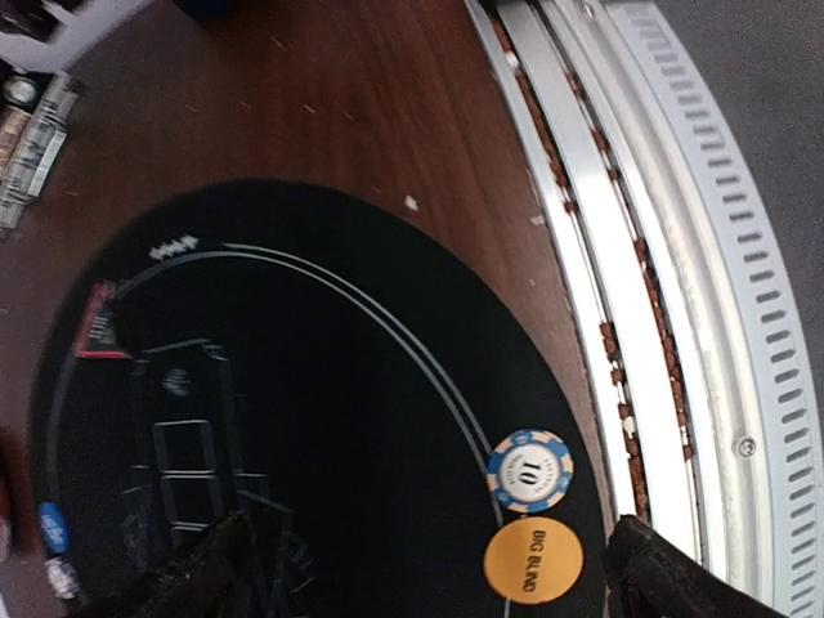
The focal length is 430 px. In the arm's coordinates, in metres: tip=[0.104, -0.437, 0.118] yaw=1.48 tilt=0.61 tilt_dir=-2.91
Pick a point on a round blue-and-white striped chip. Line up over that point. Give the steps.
Round blue-and-white striped chip: at (531, 469)
Where the gripper would land: (478, 464)
Gap right in the image ≈ 0.025 m
Gap up in the image ≈ -0.002 m
Image right, in the arm's axes = (cos(yaw), sin(yaw)) = (cos(1.48), sin(1.48)) = (0.091, 0.996)
Image up, in the arm's axes = (-sin(yaw), cos(yaw)) = (-0.996, 0.091)
Move = gap right · image right + gap up · image up = 0.025 · (0.091, 0.996) + (-0.002) · (-0.996, 0.091) = (0.004, 0.025) m
New position = tip + move = (0.104, -0.437) + (0.004, 0.025) = (0.108, -0.412) m
Length of the move = √(0.004² + 0.025²) = 0.025 m
Lined up already (within 0.02 m)? 0.025 ≥ 0.02, so no
